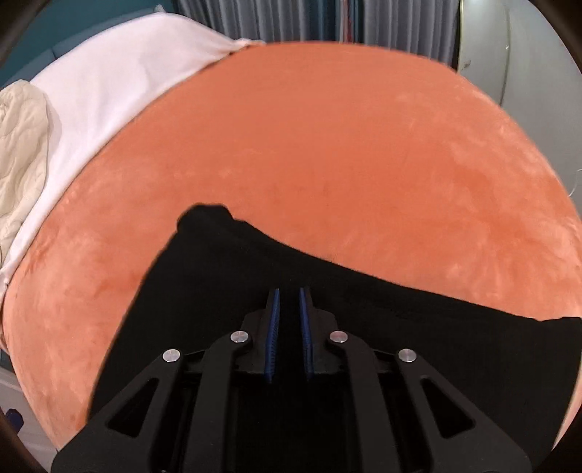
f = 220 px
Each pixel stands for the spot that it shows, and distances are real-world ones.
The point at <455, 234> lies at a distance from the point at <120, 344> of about 29.7 centimetres.
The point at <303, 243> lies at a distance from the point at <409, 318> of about 9.3 centimetres.
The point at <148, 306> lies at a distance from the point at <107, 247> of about 10.7 centimetres.
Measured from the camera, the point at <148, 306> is 14.2 centimetres away.
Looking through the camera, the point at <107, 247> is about 18.3 centimetres away.
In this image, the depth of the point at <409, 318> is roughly 12.2 centimetres.
